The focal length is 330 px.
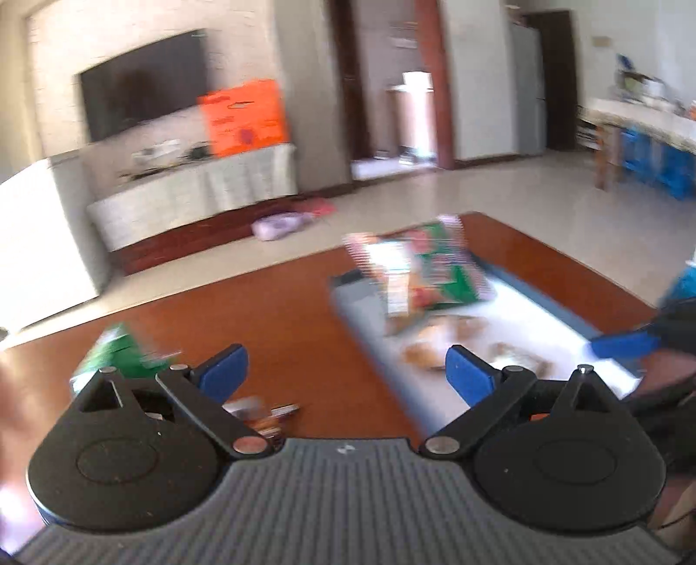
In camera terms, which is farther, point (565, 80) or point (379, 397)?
point (565, 80)

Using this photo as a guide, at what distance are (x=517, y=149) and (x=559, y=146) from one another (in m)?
1.307

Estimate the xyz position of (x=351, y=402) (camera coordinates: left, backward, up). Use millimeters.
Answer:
(-2, -265, -114)

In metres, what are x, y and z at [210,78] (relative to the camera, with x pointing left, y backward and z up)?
(0.921, -1.736, 1.272)

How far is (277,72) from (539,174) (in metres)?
2.273

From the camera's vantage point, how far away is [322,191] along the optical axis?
91.46 inches

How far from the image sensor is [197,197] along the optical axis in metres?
1.658

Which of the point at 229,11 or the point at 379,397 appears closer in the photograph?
the point at 379,397

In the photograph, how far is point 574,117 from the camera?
319.3 centimetres

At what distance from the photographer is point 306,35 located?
177.2cm

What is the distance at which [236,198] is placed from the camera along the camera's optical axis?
1745mm

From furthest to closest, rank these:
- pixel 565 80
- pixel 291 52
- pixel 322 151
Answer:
pixel 565 80
pixel 322 151
pixel 291 52

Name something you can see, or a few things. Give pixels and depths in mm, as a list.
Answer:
- green crinkled foil packet (118, 352): 233 mm
- glossy reddish-brown wooden table (283, 313): 392 mm

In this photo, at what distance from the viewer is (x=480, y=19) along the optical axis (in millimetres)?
2128

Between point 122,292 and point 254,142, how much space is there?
1135 millimetres

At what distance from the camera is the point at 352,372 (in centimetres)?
29.6

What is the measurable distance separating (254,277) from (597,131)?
15.038ft

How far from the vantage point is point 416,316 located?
317mm
